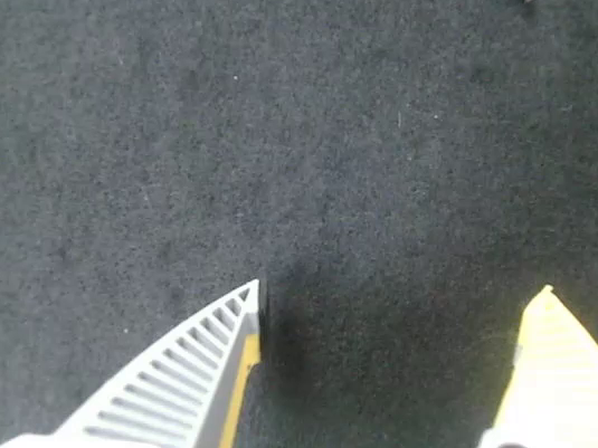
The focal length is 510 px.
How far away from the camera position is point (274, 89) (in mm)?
137

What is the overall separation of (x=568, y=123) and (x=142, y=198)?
116 millimetres

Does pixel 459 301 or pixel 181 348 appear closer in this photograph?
pixel 181 348

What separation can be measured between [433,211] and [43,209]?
0.104 meters

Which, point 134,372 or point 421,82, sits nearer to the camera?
point 134,372

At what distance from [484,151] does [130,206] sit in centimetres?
9.6

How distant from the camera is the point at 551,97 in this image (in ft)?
0.448

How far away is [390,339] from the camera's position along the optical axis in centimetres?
13.5

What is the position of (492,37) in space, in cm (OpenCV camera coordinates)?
(5.2, -5.1, 13.7)

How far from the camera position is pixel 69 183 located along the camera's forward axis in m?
0.136

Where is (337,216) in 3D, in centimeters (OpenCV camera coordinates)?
(1.0, -0.2, 13.6)

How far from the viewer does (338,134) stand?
0.448 feet

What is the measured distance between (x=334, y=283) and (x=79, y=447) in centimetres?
7.6

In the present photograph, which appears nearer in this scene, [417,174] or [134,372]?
[134,372]

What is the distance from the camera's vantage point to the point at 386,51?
0.449ft

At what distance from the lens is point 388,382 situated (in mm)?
135

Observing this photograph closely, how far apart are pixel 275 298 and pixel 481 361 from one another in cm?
5.6

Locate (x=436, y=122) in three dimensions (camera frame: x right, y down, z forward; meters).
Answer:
(0.037, -0.027, 0.136)

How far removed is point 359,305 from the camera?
0.135m

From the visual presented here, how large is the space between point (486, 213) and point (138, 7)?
0.361 ft

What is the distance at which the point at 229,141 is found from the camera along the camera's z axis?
13.6 cm
